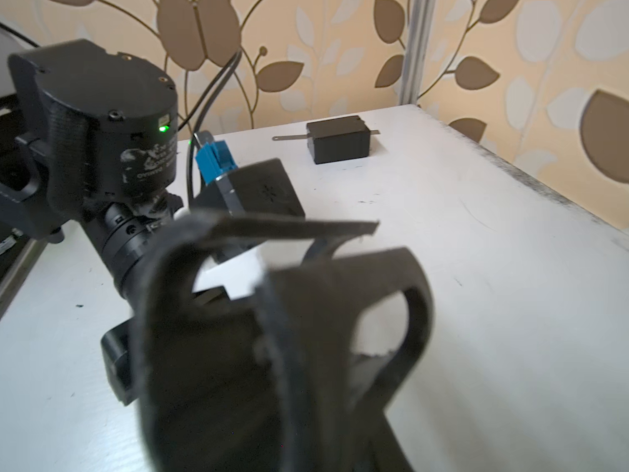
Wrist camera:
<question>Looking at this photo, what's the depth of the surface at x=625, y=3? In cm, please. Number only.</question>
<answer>31.6</answer>
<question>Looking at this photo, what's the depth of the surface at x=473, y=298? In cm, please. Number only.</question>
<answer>28.9</answer>
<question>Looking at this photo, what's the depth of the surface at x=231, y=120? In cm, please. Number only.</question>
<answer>64.7</answer>
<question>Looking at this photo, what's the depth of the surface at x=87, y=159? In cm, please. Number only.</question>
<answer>14.8</answer>
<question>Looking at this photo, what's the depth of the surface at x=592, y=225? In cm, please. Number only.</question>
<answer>36.1</answer>
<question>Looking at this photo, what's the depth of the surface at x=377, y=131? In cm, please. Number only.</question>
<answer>57.3</answer>
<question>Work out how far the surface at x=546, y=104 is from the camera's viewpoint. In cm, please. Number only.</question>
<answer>41.4</answer>
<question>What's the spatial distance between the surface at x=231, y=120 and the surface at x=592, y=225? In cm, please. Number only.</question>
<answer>65.8</answer>
